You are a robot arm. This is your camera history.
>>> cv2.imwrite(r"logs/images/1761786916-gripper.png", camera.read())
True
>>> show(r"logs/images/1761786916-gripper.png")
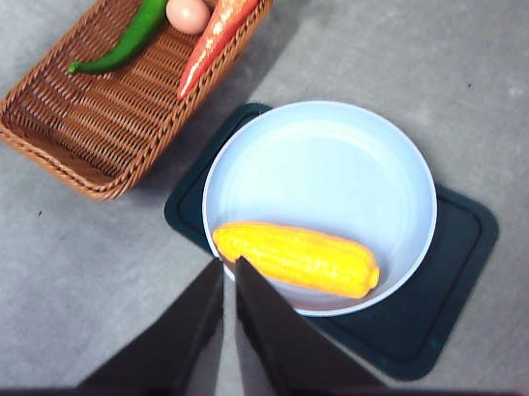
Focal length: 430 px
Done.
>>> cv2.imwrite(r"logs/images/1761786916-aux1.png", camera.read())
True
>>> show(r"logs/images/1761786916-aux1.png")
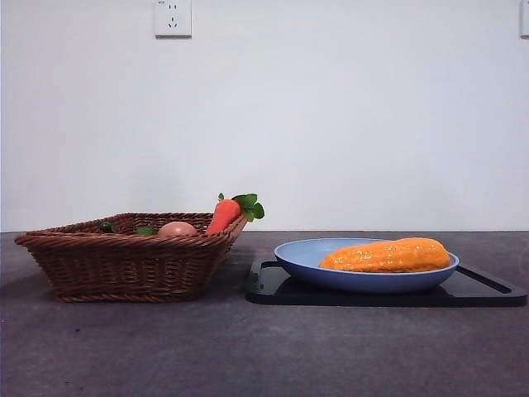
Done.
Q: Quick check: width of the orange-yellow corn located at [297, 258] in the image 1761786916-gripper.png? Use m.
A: Roughly 0.046 m
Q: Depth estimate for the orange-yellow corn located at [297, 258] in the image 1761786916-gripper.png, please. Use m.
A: Roughly 0.343 m
